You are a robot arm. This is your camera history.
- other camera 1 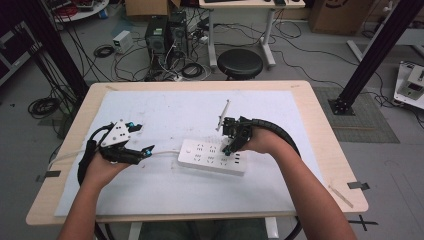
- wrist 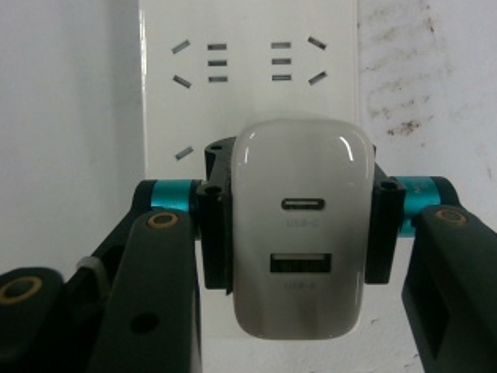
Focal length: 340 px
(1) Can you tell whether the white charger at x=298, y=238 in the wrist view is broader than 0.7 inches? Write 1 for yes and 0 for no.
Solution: 1
